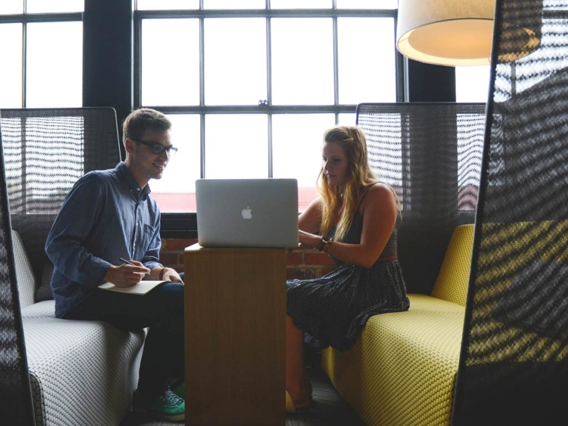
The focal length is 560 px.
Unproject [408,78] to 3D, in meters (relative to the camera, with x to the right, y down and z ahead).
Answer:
(0.70, -0.76, 3.18)

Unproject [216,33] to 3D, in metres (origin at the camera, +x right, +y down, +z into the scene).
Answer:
(-0.39, -1.03, 3.17)

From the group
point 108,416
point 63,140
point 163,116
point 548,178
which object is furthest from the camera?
point 63,140

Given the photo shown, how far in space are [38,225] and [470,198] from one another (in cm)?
208

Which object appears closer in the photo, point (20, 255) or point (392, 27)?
point (20, 255)

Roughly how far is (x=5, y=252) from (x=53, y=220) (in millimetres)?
1638

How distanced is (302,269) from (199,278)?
120 cm

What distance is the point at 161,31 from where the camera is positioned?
316 centimetres

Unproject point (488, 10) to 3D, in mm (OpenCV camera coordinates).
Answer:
(665, -663, 1869)

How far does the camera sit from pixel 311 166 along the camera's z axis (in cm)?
319

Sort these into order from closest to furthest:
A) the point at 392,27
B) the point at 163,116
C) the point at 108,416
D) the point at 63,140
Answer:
1. the point at 108,416
2. the point at 163,116
3. the point at 63,140
4. the point at 392,27

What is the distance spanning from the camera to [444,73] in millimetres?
3177

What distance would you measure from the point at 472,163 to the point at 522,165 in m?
1.68

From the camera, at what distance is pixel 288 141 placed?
3170 millimetres

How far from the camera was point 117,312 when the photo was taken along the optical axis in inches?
77.5

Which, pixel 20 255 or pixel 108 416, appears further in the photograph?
pixel 20 255

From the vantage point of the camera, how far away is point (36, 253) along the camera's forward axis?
259cm

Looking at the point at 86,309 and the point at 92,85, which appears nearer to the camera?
the point at 86,309

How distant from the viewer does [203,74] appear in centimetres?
316

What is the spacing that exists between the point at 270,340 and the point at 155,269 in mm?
630

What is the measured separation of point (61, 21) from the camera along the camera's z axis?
310 cm

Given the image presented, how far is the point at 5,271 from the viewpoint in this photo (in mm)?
1117

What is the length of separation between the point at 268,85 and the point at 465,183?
3.93ft
